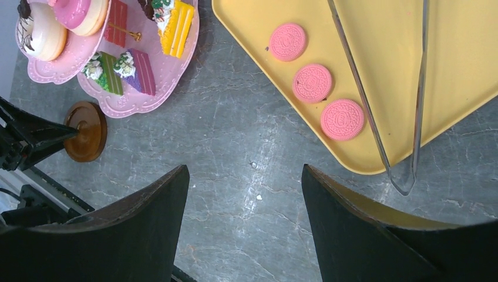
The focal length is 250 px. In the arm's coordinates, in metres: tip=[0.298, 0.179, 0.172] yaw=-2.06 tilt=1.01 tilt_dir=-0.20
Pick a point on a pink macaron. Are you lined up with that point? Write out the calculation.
Pink macaron: pixel (343, 117)
Going straight down, the gripper lands at: (303, 164)
Offset right in the picture: about 0.046 m
Offset up in the picture: about 0.049 m
Picture right, in the arm's axes = (cos(yaw), sin(yaw)) = (cos(-2.06), sin(-2.06)) = (-0.470, -0.883)
Picture up, in the arm's axes = (-sin(yaw), cos(yaw)) = (0.883, -0.470)
Move = offset right * picture right + offset up * picture up = 0.046 * (-0.470, -0.883) + 0.049 * (0.883, -0.470) = (0.022, -0.064) m
Target = tip + move = (0.298, 0.179) + (0.022, -0.064) = (0.320, 0.115) m
Distance to move = sqrt(0.022^2 + (-0.064)^2) = 0.068 m
Lined up (within 0.02 m)? 0.068 >= 0.02, so no
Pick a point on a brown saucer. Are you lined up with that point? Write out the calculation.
Brown saucer: pixel (85, 117)
Going straight down, the gripper lands at: (303, 164)
Offset right in the picture: about -0.380 m
Offset up in the picture: about 0.082 m
Picture right, in the arm's axes = (cos(yaw), sin(yaw)) = (cos(-2.06), sin(-2.06)) = (-0.470, -0.883)
Picture up, in the arm's axes = (-sin(yaw), cos(yaw)) = (0.883, -0.470)
Move = offset right * picture right + offset up * picture up = -0.380 * (-0.470, -0.883) + 0.082 * (0.883, -0.470) = (0.251, 0.297) m
Target = tip + move = (0.298, 0.179) + (0.251, 0.297) = (0.549, 0.476) m
Distance to move = sqrt(0.251^2 + 0.297^2) = 0.389 m
Lined up (within 0.02 m)? 0.389 >= 0.02, so no
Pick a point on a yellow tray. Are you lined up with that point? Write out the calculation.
Yellow tray: pixel (383, 23)
Going straight down, the gripper lands at: (303, 164)
Offset right in the picture: about 0.088 m
Offset up in the picture: about 0.145 m
Picture right, in the arm's axes = (cos(yaw), sin(yaw)) = (cos(-2.06), sin(-2.06)) = (-0.470, -0.883)
Picture up, in the arm's axes = (-sin(yaw), cos(yaw)) = (0.883, -0.470)
Move = offset right * picture right + offset up * picture up = 0.088 * (-0.470, -0.883) + 0.145 * (0.883, -0.470) = (0.087, -0.146) m
Target = tip + move = (0.298, 0.179) + (0.087, -0.146) = (0.385, 0.033) m
Distance to move = sqrt(0.087^2 + (-0.146)^2) = 0.170 m
Lined up (within 0.02 m)? 0.170 >= 0.02, so no
